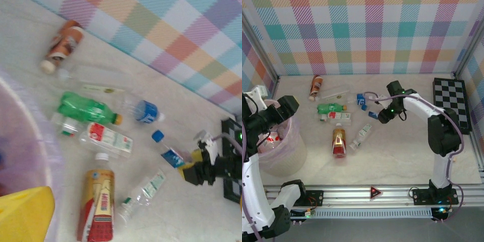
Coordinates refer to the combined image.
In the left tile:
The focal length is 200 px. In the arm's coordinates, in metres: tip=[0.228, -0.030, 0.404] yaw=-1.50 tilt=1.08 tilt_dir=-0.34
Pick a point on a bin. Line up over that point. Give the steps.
Bin: at (35, 146)
Where the gripper would land: (23, 219)
Error right in the picture ~ -0.042 m, after correcting for the viewing angle (in raw pixels, the point is right of the landing spot)
Error up in the picture ~ 0.044 m
Picture right, in the arm's axes = (cos(yaw), sin(yaw)) = (cos(-1.50), sin(-1.50)) = (0.071, -0.997)
Picture up, in the arm's axes = (-sin(yaw), cos(yaw)) = (0.997, 0.071)
Move = error right * picture right + error up * picture up = -0.042 * (0.071, -0.997) + 0.044 * (0.997, 0.071) = (0.041, 0.045) m
New position = tip + move = (0.228, -0.030) + (0.041, 0.045) = (0.269, 0.015) m
Distance to move = sqrt(0.041**2 + 0.045**2) = 0.061 m
Lined up before moving (within 0.02 m)? 0.061 >= 0.02, so no
